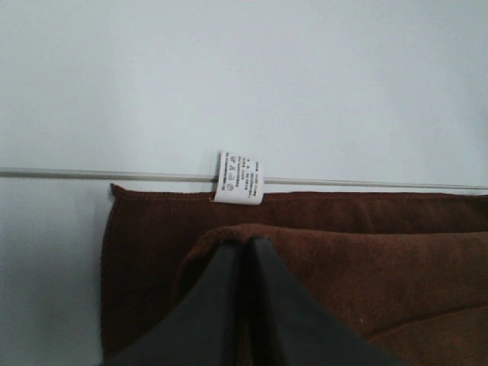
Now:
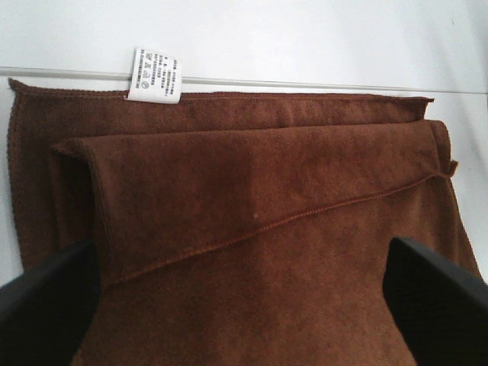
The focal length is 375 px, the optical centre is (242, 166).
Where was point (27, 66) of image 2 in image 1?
[122, 171]
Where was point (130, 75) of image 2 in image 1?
[214, 177]
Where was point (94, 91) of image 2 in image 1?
[183, 193]
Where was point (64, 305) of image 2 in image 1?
on the gripper
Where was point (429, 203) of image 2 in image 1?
out of view
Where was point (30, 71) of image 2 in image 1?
[123, 174]
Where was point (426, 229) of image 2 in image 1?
out of view
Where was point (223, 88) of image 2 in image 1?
[299, 187]
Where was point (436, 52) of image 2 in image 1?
out of view
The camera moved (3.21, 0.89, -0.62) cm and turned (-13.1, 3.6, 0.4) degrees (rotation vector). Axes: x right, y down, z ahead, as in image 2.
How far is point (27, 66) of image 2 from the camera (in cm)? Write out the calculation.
Match in image 1: (122, 171)
Lens distortion: small
Without the rotation = (122, 171) rotated by (13.1, -3.6, -0.4) degrees = (92, 84)
Disparity in x = 92 - 27 = 65 px
Pixels from centre = 92 - 242 = -150 px
Depth = (focal length · move right - pixels from centre · move ahead) / disparity = (375 · 3.21 - (-150) · (-0.62)) / 65 = (1203.75 - 93) / 65 = 1110.75 / 65 = 17.1 cm
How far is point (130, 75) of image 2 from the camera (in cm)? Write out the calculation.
Match in image 1: (214, 177)
Lens distortion: small
Without the rotation = (214, 177) rotated by (13.1, -3.6, -0.4) degrees = (189, 90)
Disparity in x = 189 - 130 = 59 px
Pixels from centre = 189 - 242 = -53 px
Depth = (focal length · move right - pixels from centre · move ahead) / disparity = (375 · 3.21 - (-53) · (-0.62)) / 59 = (1203.75 - 32.86) / 59 = 1170.89 / 59 = 19.8 cm
